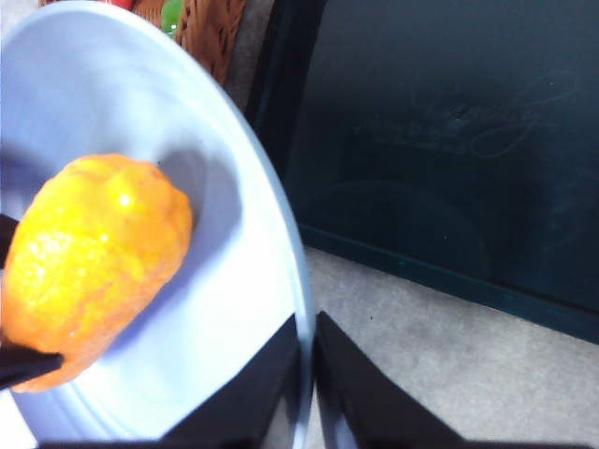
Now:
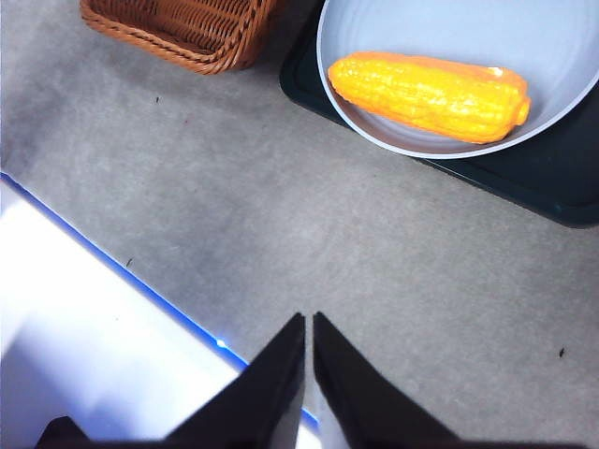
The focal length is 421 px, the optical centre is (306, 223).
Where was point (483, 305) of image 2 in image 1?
out of view
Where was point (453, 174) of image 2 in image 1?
[485, 306]
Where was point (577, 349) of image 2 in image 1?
out of view
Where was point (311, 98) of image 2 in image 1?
hidden
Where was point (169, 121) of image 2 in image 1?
hidden
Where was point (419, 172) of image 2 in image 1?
[434, 306]
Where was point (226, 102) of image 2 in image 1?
hidden
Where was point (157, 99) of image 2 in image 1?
hidden
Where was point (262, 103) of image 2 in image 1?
hidden
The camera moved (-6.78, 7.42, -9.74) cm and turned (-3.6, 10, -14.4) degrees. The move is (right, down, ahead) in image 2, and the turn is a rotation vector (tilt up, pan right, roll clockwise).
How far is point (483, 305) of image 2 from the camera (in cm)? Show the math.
Match in image 1: out of view, so can't triangulate
Estimated depth ≈ 27.8 cm
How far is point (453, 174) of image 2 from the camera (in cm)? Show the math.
Match in image 1: (485, 306)
Lens distortion: small
With the camera's turn undone = (485, 306) rotated by (3.6, -10, 14.4) degrees = (382, 306)
Parallax in y = 306 − 174 = 132 px
Pixels from centre = 306 − 223 = 83 px
Depth = (focal length × move down − pixels from centre × move ahead) ÷ parallax = (421 × 7.42 − 83 × (-9.74)) ÷ 132 = (3123.82 − (-808.42)) ÷ 132 = 3932.24 ÷ 132 = 29.8 cm
